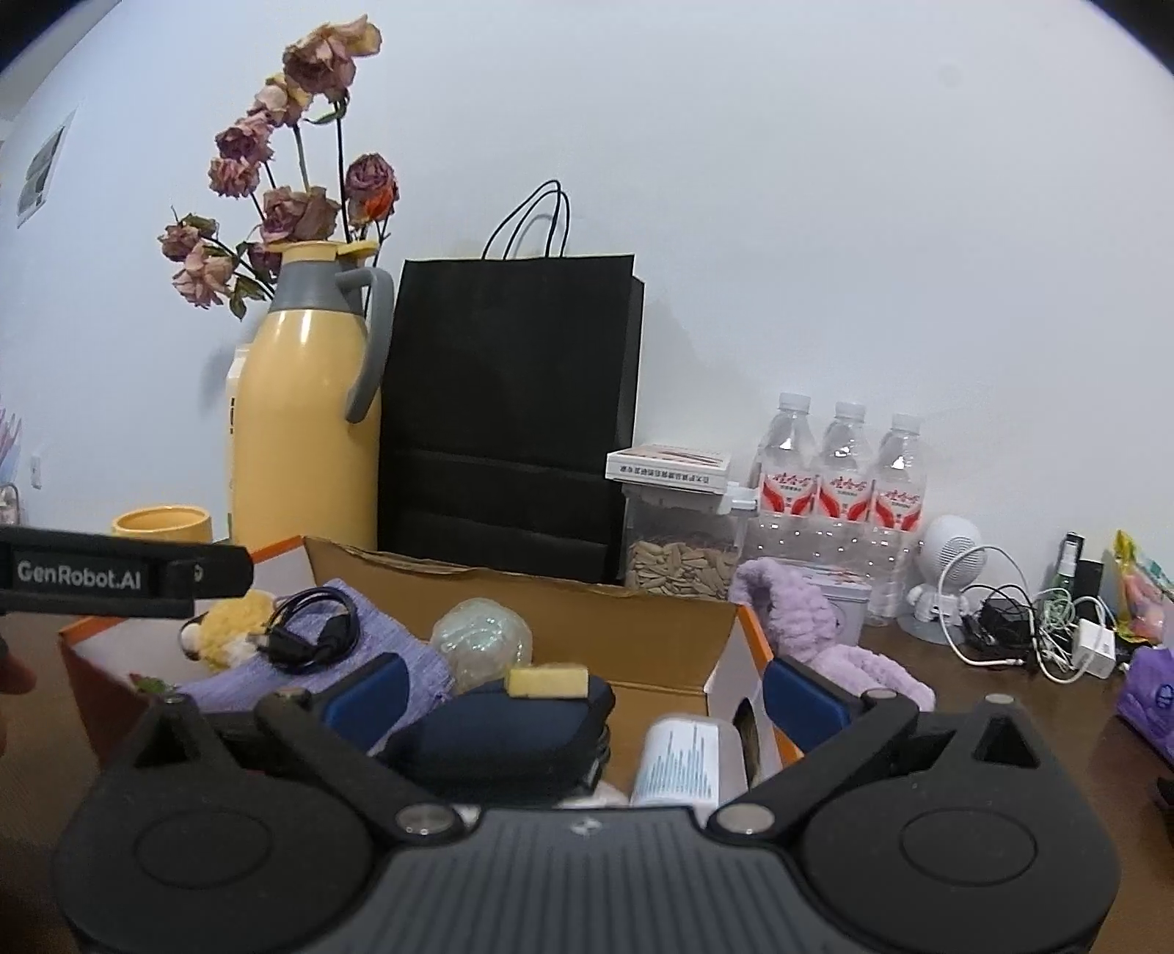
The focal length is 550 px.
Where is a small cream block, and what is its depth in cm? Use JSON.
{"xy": [560, 680], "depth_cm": 20.7}
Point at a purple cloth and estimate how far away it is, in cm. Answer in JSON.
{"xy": [234, 690], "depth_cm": 19.5}
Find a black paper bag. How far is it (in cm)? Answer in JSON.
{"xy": [515, 359], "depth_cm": 49.2}
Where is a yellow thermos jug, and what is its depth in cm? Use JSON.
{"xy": [307, 392], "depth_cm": 38.2}
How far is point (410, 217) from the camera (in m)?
0.587
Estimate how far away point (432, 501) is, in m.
0.532
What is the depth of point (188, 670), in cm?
24.3
